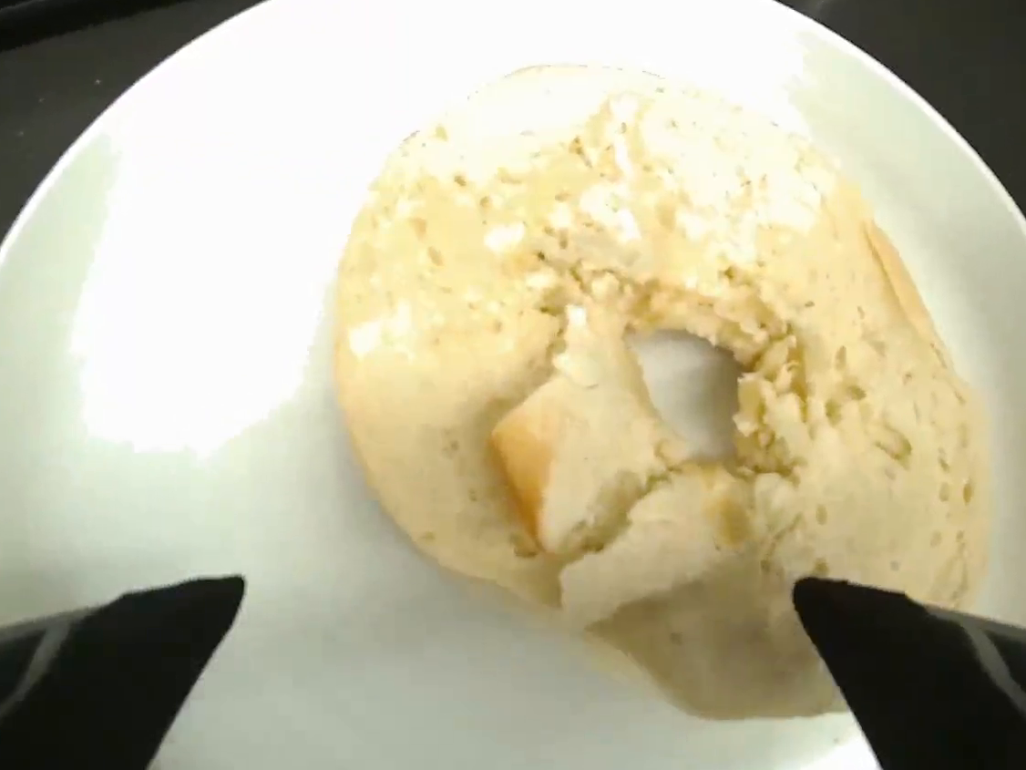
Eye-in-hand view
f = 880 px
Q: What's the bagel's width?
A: Approx. 0.112 metres
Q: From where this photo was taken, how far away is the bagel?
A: Approx. 0.141 metres
